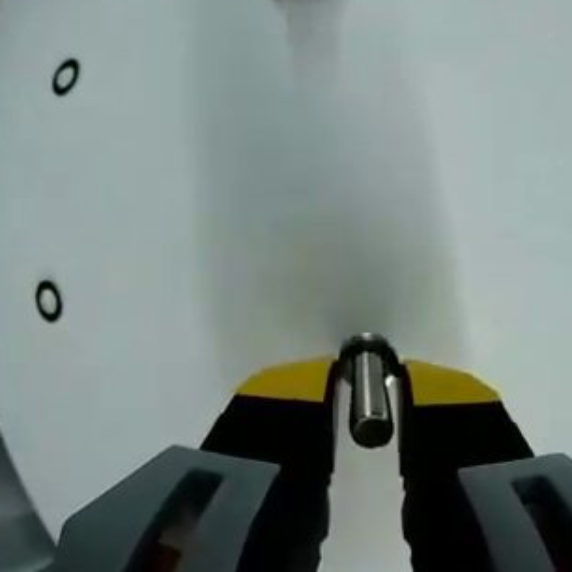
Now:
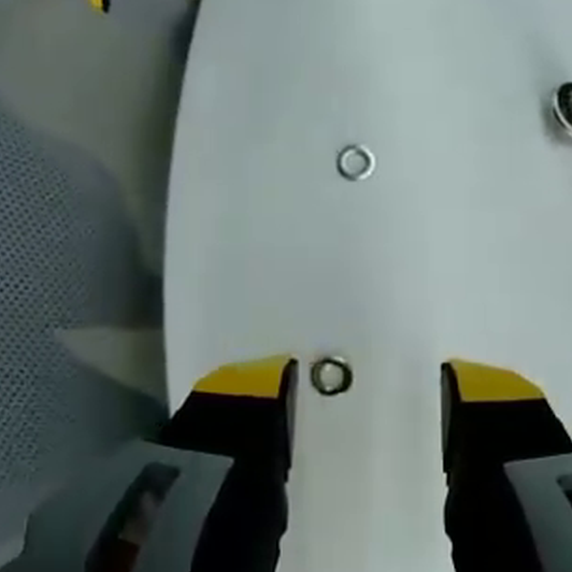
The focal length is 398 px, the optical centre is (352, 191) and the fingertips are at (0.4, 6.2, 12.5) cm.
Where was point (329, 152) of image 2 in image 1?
[52, 73]
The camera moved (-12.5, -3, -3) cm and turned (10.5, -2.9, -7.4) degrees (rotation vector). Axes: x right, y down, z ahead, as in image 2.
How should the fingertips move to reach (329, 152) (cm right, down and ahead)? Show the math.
In image 1: (52, 73)
Lens distortion: too large to triangulate
Estimated depth ≈ 20.1 cm
Right of the camera = (x − centre x) × depth / focal length = (329 − 352) × 20.1 / 398 = -1.2 cm
Down from the camera = (y − centre y) × depth / focal length = (152 − 191) × 20.1 / 398 = -2.0 cm
Offset = (right, down, depth) − fingertips = (-1.2, -2.0, 20.1) − (0.4, 6.2, 12.5) = (-1.6, -8.2, 7.6) cm
Between the fingers? no
